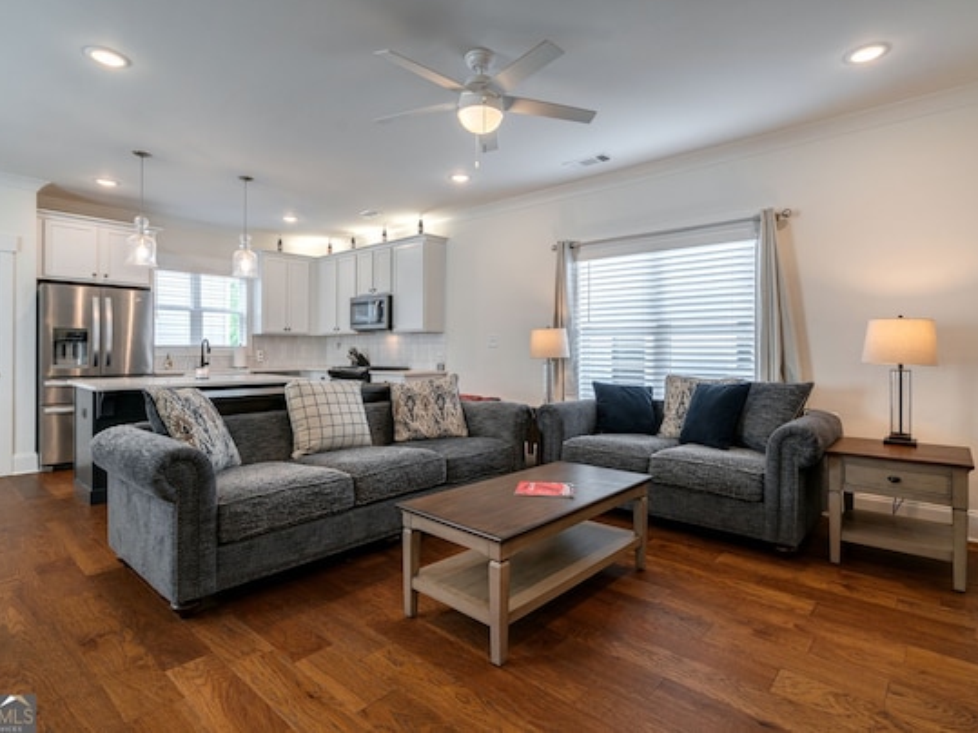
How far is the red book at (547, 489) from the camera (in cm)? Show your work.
Endpoints: (515, 488), (573, 490)
Physical span ≈ 26.7 cm
Span in the image = √((573 − 515)² + (490 − 488)²) = 58 px
Focal length ≈ 530 px
Depth = focal length × physical span / span in the image = 530 × 26.7 / 58 = 244.0 cm
